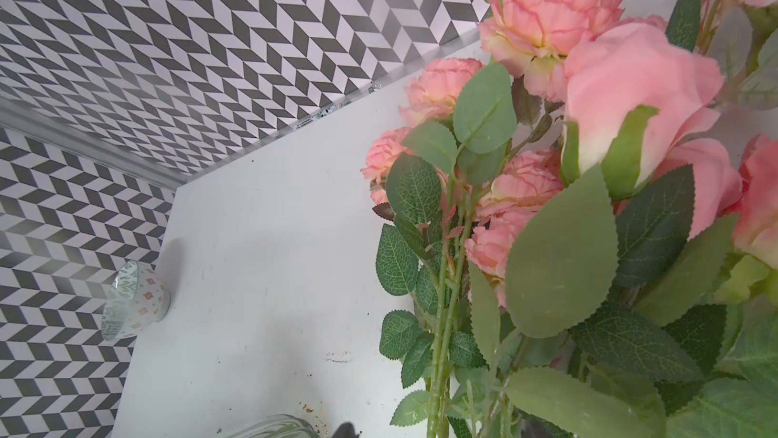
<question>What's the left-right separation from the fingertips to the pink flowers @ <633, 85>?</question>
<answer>It comes to 8.2 cm to the right.</answer>
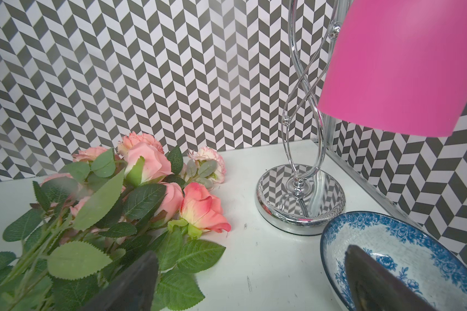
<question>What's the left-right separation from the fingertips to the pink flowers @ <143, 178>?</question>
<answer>It comes to 12.4 cm to the left.</answer>
